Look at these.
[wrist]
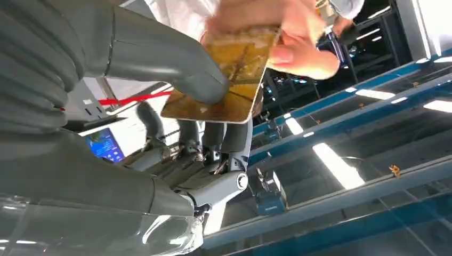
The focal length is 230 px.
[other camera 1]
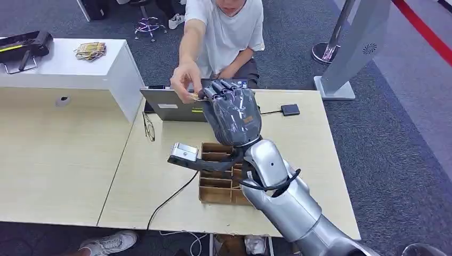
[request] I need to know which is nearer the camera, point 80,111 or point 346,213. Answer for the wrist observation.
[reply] Pretty sure it's point 80,111.
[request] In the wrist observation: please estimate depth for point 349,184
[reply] 2.37 meters from the camera.
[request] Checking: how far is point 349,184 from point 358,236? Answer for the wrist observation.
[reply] The distance is about 0.52 meters.
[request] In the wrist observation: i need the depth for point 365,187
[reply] 2.19 meters, roughly.
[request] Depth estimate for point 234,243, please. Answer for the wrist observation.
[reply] Approximately 2.54 meters.
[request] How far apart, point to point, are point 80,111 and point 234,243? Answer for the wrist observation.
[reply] Best guess: 2.05 meters.
